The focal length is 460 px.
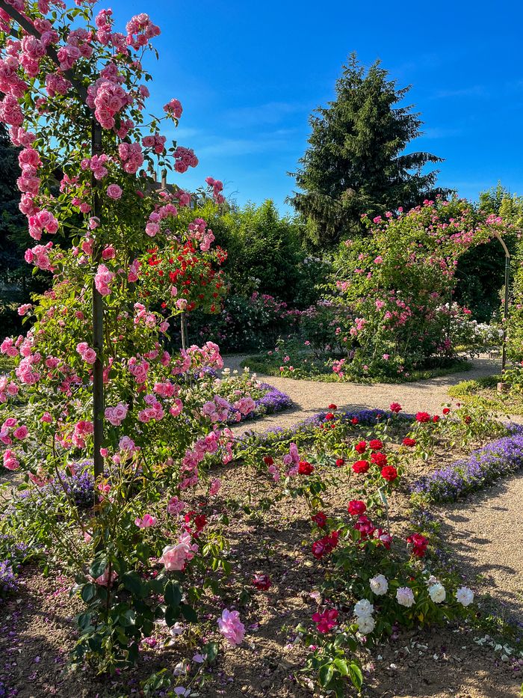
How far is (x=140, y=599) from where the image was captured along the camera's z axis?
1815 mm

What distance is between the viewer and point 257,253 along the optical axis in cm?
1252

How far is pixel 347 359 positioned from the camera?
8.35 m

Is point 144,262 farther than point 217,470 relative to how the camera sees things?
No

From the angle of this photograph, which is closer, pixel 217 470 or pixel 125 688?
pixel 125 688

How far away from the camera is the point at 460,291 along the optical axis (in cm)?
1395

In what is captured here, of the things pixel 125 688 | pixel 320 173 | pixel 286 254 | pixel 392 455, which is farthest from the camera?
pixel 320 173

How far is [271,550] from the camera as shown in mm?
2748

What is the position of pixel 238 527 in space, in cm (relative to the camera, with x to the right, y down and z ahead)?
(-15, 118, 304)

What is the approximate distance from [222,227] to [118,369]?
1018cm

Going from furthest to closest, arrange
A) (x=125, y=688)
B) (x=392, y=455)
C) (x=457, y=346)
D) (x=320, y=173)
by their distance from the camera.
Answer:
(x=320, y=173)
(x=457, y=346)
(x=392, y=455)
(x=125, y=688)

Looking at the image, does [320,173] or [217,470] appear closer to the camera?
[217,470]

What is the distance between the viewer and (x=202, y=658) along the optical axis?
187 cm

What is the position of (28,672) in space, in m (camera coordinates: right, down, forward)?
(-0.99, 1.37, 1.96)

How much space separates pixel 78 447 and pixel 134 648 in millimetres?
883

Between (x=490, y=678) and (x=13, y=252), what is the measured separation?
13.9 m

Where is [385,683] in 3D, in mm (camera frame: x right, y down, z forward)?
(503, 1351, 1858)

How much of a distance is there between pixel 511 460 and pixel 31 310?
153 inches

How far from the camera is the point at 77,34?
6.34 ft

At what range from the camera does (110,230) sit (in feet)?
6.77

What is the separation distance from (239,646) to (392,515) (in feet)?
4.85

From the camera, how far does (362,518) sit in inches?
93.8

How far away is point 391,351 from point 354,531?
5701 mm
